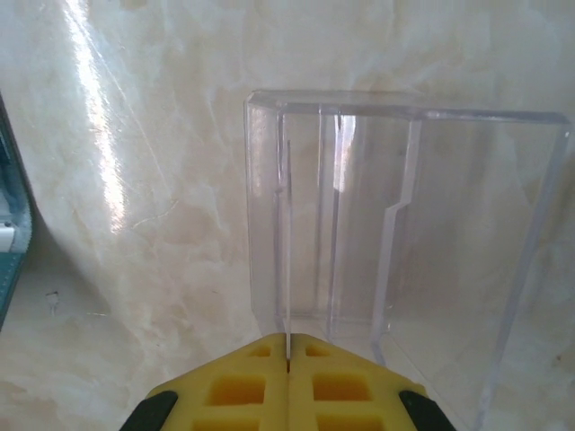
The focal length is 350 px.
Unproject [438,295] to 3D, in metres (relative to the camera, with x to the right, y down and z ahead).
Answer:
(0.072, 0.036, 0.168)

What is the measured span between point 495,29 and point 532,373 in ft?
0.546

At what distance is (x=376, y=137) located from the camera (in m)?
0.142

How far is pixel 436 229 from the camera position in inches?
6.10

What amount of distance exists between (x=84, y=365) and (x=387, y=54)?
221mm

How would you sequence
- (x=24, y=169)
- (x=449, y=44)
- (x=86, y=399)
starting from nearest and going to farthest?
(x=449, y=44)
(x=24, y=169)
(x=86, y=399)

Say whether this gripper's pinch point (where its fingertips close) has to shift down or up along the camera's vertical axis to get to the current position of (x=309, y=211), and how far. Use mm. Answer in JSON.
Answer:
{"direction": "up", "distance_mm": 39}

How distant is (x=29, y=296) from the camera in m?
0.183

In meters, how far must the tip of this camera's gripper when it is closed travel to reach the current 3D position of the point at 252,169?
0.082

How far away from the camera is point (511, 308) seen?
0.167m

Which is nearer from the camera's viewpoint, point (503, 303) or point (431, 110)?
point (431, 110)

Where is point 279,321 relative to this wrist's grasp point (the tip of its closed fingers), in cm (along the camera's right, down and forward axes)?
(-0.5, 1.6, 8.5)

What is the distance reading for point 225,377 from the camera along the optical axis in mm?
70

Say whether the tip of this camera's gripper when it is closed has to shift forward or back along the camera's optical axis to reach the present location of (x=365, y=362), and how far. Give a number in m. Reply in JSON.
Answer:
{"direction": "back", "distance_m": 0.019}

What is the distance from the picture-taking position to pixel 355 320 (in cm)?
17.6

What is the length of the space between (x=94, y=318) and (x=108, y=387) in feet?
0.162

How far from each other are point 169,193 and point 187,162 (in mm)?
17

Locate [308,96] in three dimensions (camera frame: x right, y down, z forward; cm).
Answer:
(0.8, -4.8, 13.8)

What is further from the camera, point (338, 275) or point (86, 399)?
point (86, 399)

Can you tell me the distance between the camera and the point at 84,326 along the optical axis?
7.43 inches

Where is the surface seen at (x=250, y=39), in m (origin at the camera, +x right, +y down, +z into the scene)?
(-0.014, -0.067, 0.132)

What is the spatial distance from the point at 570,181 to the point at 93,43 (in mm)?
198

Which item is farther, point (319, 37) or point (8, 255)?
point (8, 255)

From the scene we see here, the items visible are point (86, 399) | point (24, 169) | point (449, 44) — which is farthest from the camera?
point (86, 399)

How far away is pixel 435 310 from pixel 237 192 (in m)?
0.110

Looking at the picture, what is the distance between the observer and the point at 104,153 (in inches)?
5.97

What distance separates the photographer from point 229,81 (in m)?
0.138
